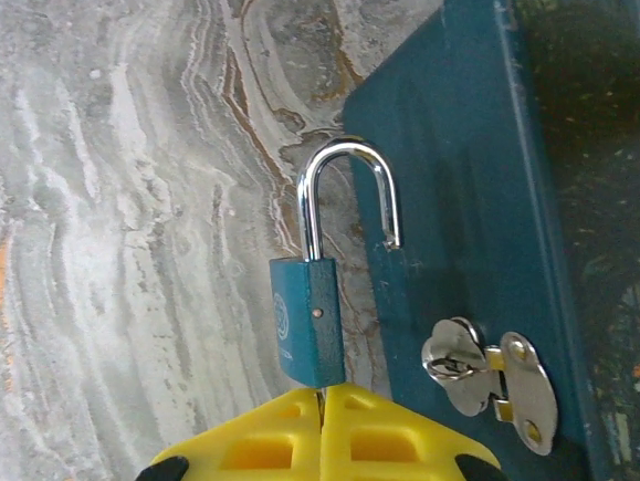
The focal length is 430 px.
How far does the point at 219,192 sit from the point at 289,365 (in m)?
0.059

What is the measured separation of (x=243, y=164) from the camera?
0.131 m

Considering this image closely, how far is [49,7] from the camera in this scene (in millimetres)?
116

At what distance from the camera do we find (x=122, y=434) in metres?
0.114

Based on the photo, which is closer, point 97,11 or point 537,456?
point 537,456

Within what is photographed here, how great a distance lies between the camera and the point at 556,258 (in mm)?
71

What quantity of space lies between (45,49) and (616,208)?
14.0 cm

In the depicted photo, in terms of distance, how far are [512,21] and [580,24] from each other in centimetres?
1.6

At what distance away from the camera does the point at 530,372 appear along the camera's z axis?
0.255 ft

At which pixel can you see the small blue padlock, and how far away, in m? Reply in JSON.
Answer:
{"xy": [310, 316], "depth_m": 0.087}

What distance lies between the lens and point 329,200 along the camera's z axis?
5.49 inches

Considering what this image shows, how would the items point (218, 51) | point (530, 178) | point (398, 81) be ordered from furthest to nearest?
point (218, 51), point (398, 81), point (530, 178)

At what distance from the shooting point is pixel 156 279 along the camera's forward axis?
0.120 metres

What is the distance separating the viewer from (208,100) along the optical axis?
129 mm

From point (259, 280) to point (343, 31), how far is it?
0.289 ft

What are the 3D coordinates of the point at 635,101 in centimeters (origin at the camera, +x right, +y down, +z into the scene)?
(5.9, -2.6, 8.0)

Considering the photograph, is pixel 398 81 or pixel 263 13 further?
pixel 263 13

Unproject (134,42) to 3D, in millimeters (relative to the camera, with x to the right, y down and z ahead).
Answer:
(-53, -57, 123)

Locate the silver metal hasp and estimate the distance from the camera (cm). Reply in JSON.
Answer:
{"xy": [491, 379], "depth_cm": 8.8}
